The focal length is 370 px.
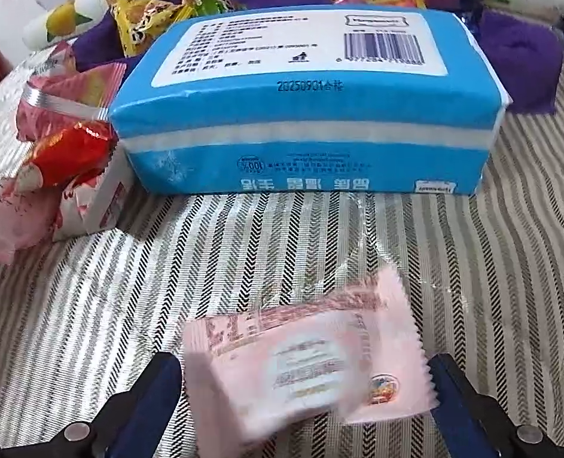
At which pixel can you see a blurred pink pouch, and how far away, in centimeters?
(308, 368), 11.0 centimeters

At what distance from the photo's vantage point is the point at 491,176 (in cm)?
15.8

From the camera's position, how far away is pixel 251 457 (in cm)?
10.1

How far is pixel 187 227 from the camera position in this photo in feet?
0.52

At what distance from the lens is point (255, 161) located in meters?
0.15

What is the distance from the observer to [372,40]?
5.17 inches

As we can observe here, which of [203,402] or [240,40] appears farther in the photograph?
[240,40]

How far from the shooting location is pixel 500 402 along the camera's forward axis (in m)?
0.10

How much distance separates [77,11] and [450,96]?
0.47 meters

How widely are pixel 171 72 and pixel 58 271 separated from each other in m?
0.11

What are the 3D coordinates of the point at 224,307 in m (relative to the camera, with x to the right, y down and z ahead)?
(-0.022, 0.029, 0.134)

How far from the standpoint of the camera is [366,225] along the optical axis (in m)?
0.15

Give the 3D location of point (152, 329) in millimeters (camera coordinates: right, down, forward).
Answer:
(-51, 38, 134)

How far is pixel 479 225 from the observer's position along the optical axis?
141 millimetres

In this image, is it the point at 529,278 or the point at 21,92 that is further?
the point at 21,92

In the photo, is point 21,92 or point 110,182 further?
point 21,92

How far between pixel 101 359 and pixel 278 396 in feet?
0.25

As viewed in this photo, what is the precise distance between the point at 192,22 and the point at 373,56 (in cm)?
10.5
